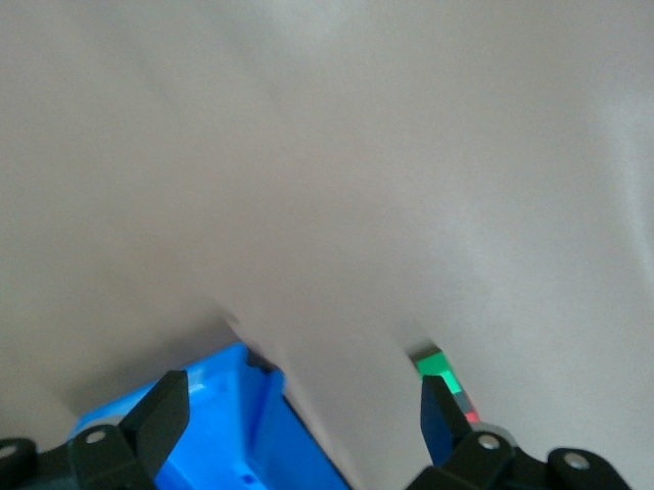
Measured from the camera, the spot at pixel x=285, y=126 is 0.375 metres away.
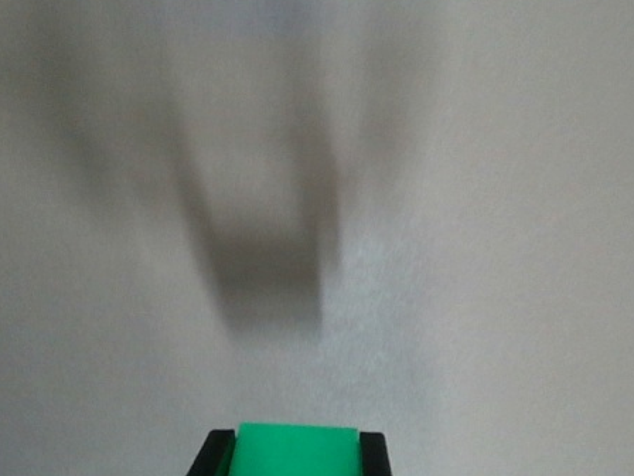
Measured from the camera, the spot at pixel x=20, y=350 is 0.219 metres away.
